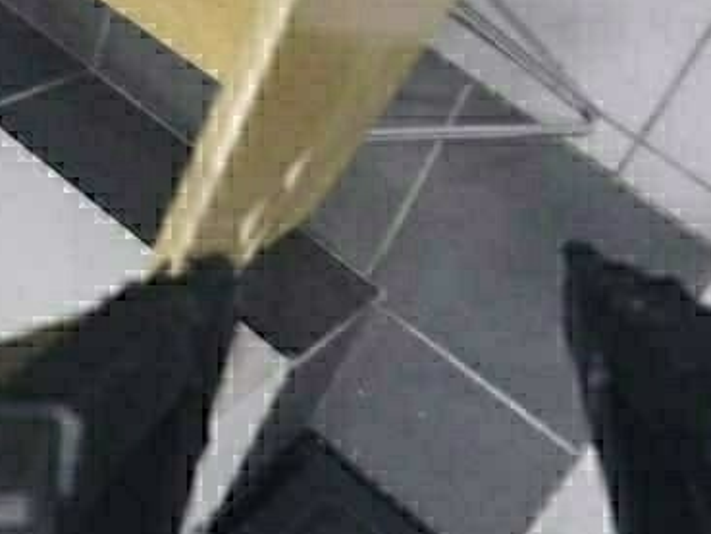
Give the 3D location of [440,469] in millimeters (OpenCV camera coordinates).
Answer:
(92, 218, 1358)

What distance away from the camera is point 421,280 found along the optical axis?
1269 millimetres

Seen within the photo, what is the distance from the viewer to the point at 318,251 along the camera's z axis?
1.314 metres

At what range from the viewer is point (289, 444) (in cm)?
142.1

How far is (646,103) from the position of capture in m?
1.079

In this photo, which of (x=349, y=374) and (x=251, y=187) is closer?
(x=251, y=187)

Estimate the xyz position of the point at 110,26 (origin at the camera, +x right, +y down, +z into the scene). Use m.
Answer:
(-0.255, -0.252, 1.316)

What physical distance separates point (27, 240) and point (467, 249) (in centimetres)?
41.1

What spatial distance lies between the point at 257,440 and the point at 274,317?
11.8 cm

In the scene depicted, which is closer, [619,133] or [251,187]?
[251,187]

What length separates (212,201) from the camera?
13.81 inches

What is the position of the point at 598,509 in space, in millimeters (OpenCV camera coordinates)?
(249, 250, 1284)

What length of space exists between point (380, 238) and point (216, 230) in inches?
35.12

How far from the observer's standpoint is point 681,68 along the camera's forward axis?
1050 mm

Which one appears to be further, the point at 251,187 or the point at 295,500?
the point at 295,500

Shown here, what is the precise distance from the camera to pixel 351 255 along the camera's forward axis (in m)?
1.294

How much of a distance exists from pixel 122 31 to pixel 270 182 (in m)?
0.931

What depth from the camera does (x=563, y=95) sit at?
1.111 m

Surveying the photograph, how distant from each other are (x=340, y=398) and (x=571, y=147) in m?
0.424

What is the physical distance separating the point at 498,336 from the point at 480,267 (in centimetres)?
7.5

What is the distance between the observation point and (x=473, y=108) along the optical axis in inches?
45.89
